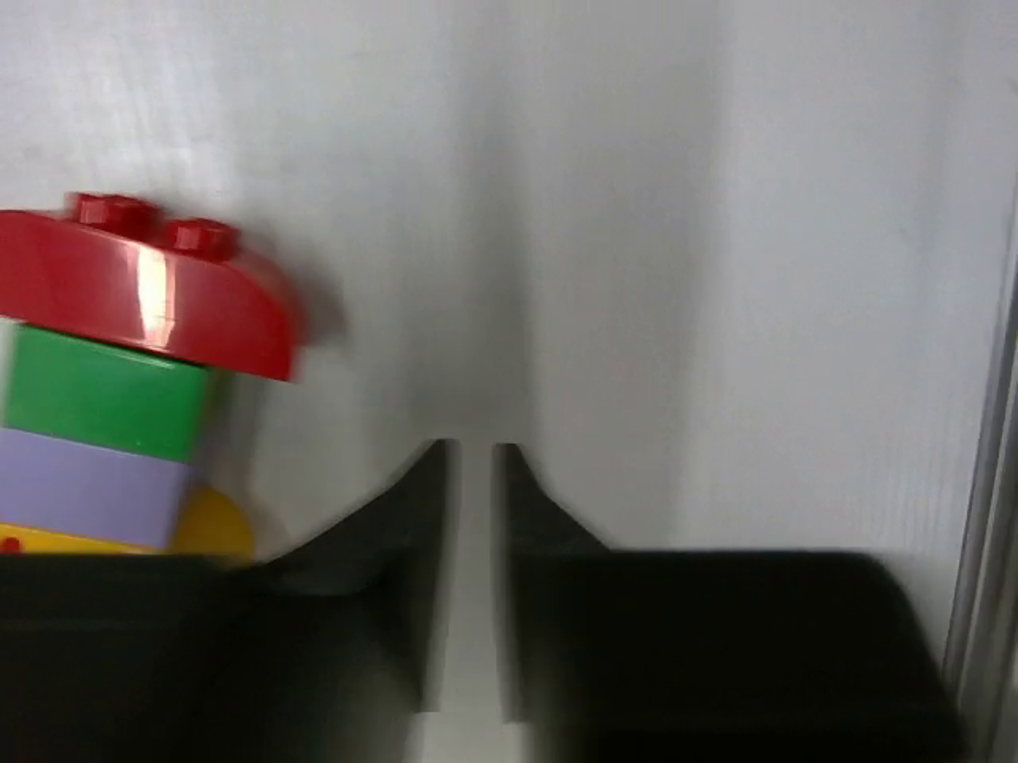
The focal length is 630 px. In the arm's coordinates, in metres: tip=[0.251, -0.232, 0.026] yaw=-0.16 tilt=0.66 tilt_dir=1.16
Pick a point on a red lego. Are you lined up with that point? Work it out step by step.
Red lego: pixel (115, 274)
Going straight down, the gripper lands at: (466, 438)
Gap right in the image ≈ -0.066 m
Gap up in the image ≈ 0.045 m
Image right, in the arm's axes = (cos(yaw), sin(yaw)) = (cos(-0.16), sin(-0.16)) = (0.987, -0.159)
Image up, in the arm's axes = (-sin(yaw), cos(yaw)) = (0.159, 0.987)
Move = gap right × image right + gap up × image up = -0.066 × (0.987, -0.159) + 0.045 × (0.159, 0.987) = (-0.058, 0.055) m
Target = tip + move = (0.251, -0.232) + (-0.058, 0.055) = (0.193, -0.177) m
Length of the move = √((-0.058)² + 0.055²) = 0.080 m
Lined up (within 0.02 m)? 0.080 ≥ 0.02, so no
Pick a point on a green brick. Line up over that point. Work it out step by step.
Green brick: pixel (83, 390)
Going straight down, the gripper lands at: (466, 438)
Gap right in the image ≈ -0.075 m
Gap up in the image ≈ 0.024 m
Image right, in the arm's axes = (cos(yaw), sin(yaw)) = (cos(-0.16), sin(-0.16)) = (0.987, -0.159)
Image up, in the arm's axes = (-sin(yaw), cos(yaw)) = (0.159, 0.987)
Move = gap right × image right + gap up × image up = -0.075 × (0.987, -0.159) + 0.024 × (0.159, 0.987) = (-0.070, 0.036) m
Target = tip + move = (0.251, -0.232) + (-0.070, 0.036) = (0.181, -0.196) m
Length of the move = √((-0.070)² + 0.036²) = 0.079 m
Already lined up (within 0.02 m)? 0.079 ≥ 0.02, so no
